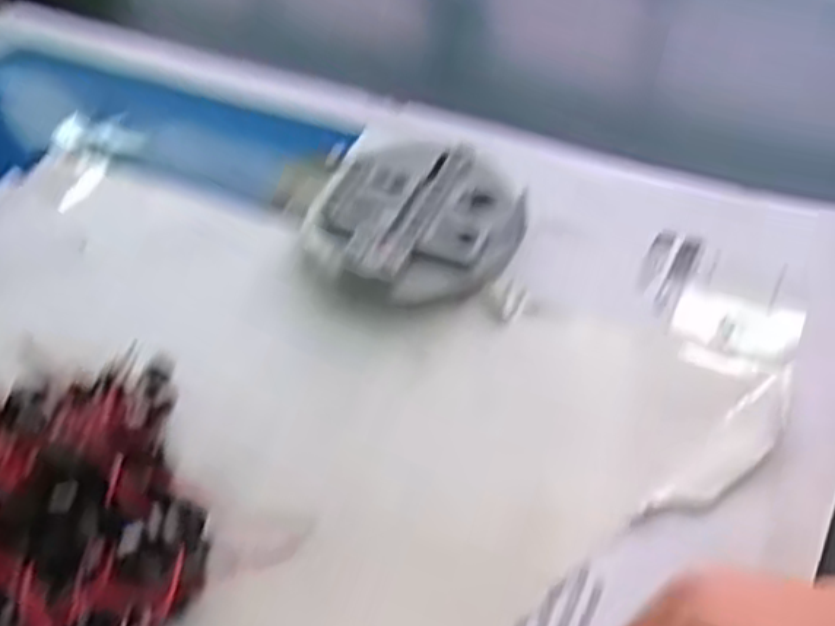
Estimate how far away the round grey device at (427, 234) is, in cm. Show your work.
Opposite edges: (301, 224), (527, 223)
Real span ≈ 11.0 cm
Apparent span = √((527 − 301)² + (224 − 223)²) = 226 px
Focal length ≈ 1000 px
Distance from the camera = focal length × real span / apparent span = 1000 × 11.0 / 226 = 48.7 cm
